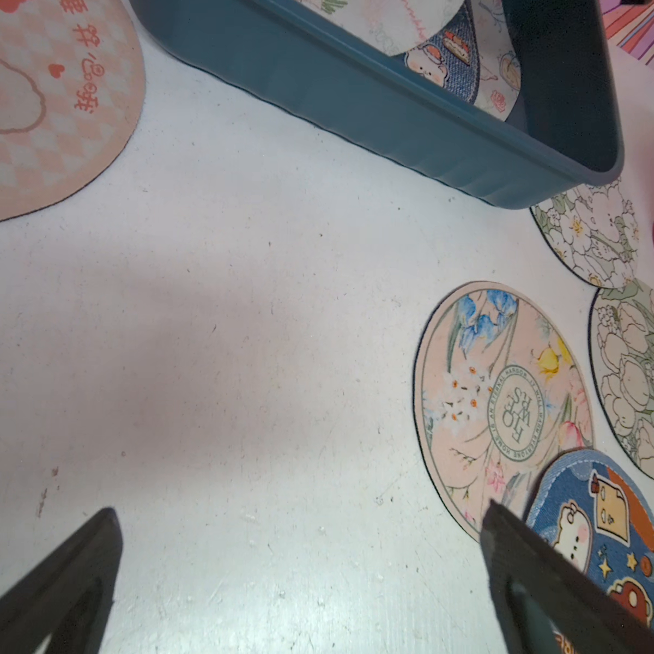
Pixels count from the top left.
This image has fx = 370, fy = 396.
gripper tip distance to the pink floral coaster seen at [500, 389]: 0.221 m
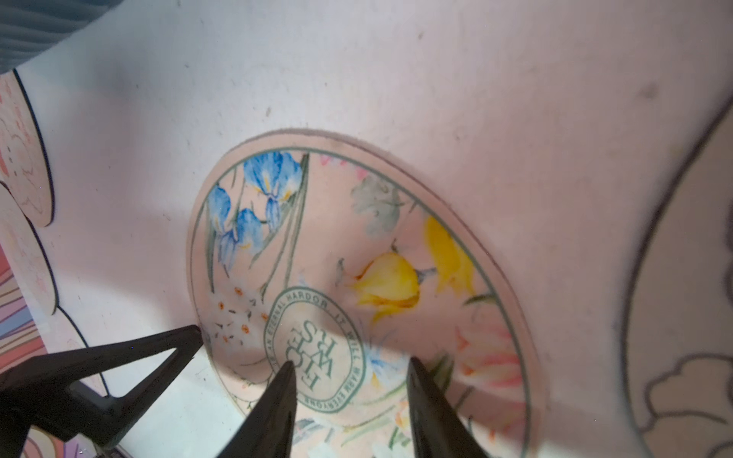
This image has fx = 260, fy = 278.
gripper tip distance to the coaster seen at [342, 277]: 0.034 m
